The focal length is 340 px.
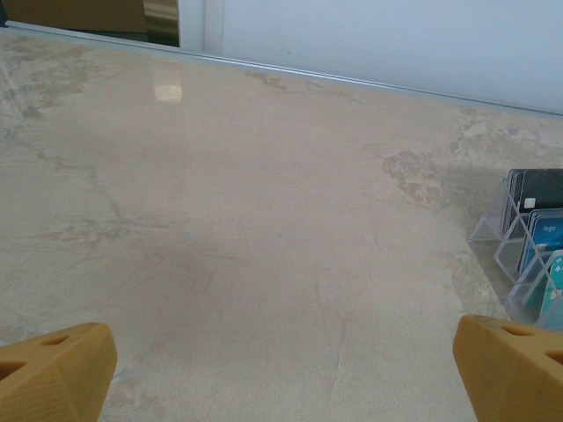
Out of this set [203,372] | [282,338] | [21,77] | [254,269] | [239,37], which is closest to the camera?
[203,372]

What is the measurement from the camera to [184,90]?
393 mm

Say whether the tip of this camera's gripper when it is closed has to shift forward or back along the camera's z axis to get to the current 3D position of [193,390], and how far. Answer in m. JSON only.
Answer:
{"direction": "forward", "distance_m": 0.119}

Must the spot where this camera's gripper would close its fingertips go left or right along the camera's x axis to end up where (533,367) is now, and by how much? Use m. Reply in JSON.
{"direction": "right", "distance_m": 0.049}

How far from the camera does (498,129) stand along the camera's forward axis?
0.453 metres

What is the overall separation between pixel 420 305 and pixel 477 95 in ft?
1.512

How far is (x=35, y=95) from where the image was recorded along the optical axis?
348mm

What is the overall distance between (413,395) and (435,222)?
6.43 inches

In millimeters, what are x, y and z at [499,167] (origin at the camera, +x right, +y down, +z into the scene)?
(263, -49, 403)

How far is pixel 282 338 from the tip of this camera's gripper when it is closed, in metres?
0.159

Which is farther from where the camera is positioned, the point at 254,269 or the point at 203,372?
the point at 254,269

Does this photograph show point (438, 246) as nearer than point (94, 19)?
Yes

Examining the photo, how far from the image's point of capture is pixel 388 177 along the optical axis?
0.361 metres

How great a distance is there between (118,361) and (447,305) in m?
0.249

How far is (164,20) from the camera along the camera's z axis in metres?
0.492

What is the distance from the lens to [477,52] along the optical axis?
1.708 feet

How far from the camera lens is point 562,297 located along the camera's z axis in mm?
266

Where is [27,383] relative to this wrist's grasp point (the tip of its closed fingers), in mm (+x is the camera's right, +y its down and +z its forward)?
(-49, -1, -29)

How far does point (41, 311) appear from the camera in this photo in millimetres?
226

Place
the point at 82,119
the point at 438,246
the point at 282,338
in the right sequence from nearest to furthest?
1. the point at 282,338
2. the point at 438,246
3. the point at 82,119

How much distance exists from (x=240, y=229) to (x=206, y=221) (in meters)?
0.030

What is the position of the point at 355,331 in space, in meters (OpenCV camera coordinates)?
(0.058, 0.091, 0.254)

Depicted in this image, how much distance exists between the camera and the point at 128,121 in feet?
1.141

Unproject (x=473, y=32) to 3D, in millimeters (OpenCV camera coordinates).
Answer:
(287, -259, 497)

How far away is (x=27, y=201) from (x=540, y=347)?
328mm

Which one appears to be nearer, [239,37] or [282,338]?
[282,338]

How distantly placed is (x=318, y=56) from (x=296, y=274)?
0.392m
